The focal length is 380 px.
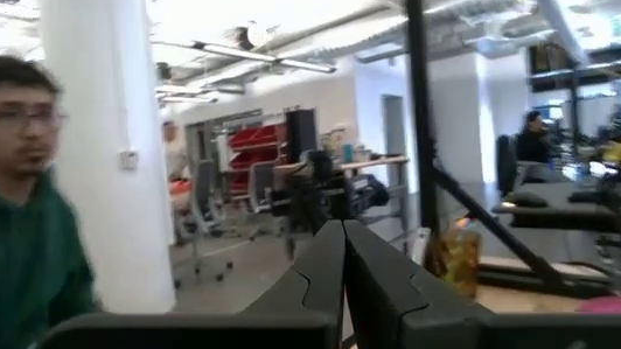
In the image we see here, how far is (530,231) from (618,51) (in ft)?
15.940

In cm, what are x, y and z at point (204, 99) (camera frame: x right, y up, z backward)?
(-137.1, 96.9, -487.9)

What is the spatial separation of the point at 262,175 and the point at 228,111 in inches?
56.79

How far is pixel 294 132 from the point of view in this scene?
11.910 ft

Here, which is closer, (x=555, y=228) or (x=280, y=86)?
(x=555, y=228)

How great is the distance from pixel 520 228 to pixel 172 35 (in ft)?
13.048

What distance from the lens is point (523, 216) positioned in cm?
108.1

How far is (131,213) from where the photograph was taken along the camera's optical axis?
215.2 centimetres

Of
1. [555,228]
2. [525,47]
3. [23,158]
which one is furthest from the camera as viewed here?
[525,47]

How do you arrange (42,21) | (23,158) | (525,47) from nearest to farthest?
(23,158), (42,21), (525,47)

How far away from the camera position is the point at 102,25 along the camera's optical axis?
6.637 ft

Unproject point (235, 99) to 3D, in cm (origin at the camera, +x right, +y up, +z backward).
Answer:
(-98.5, 97.6, -492.3)

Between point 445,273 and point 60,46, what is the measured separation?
220.1cm

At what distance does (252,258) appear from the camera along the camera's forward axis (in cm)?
377.5

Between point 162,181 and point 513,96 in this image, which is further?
point 513,96

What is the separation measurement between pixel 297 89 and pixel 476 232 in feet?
14.361

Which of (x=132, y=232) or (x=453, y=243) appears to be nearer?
(x=453, y=243)

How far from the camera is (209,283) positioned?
10.350ft

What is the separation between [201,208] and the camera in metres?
3.122

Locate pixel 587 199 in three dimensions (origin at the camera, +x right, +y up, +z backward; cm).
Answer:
(80.5, -7.1, -109.3)

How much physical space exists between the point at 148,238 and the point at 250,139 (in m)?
2.143

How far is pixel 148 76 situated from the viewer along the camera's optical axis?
7.368 feet

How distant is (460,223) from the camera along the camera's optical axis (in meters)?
0.738
